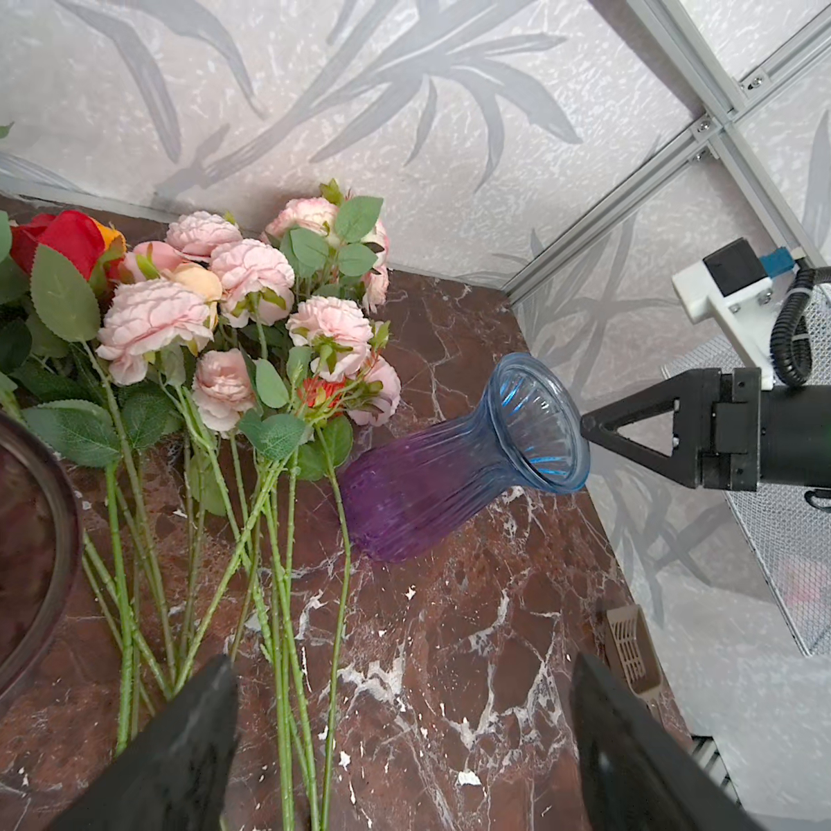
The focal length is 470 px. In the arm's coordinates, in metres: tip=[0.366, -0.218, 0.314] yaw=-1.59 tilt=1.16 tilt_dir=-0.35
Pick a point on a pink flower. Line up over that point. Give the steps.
Pink flower: pixel (158, 313)
Going straight down, the gripper lands at: (116, 727)
Gap right in the picture ≈ -0.057 m, after correcting for the viewing angle (in raw pixels, the point is right of the landing spot)
Gap up in the picture ≈ 0.208 m
Picture right, in the arm's axes = (cos(yaw), sin(yaw)) = (cos(-1.59), sin(-1.59)) = (-0.019, -1.000)
Picture up, in the arm's axes = (-sin(yaw), cos(yaw)) = (1.000, -0.019)
Move = gap right × picture right + gap up × picture up = -0.057 × (-0.019, -1.000) + 0.208 × (1.000, -0.019) = (0.209, 0.053) m
New position = tip + move = (0.366, -0.218) + (0.209, 0.053) = (0.575, -0.165) m
Distance to move = √(0.209² + 0.053²) = 0.216 m
Lined up already (within 0.02 m)? 0.216 ≥ 0.02, so no
